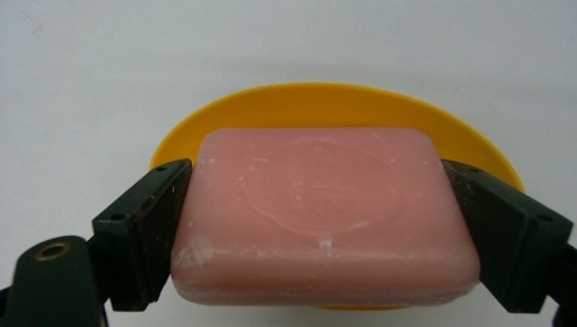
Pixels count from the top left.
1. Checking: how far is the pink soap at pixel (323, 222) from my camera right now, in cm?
7.2 centimetres.
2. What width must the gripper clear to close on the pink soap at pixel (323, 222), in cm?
4.8 centimetres.
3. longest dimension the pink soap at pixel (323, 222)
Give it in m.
0.072 metres.
